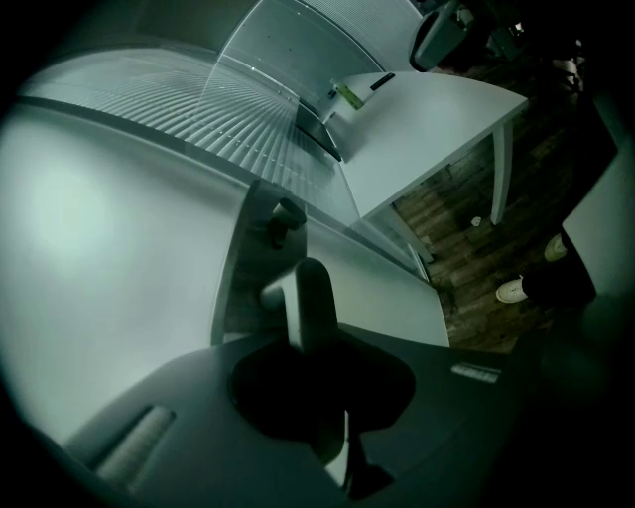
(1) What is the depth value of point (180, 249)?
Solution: 11.9 cm.
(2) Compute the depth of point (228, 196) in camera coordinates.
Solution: 17.9 cm.
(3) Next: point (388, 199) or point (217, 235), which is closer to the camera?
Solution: Point (217, 235).
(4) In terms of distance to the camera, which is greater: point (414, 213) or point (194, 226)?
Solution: Point (414, 213).
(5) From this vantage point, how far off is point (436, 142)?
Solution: 27.5 cm.
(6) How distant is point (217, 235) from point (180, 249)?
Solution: 4.5 cm.
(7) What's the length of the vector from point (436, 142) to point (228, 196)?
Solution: 48.9 cm.
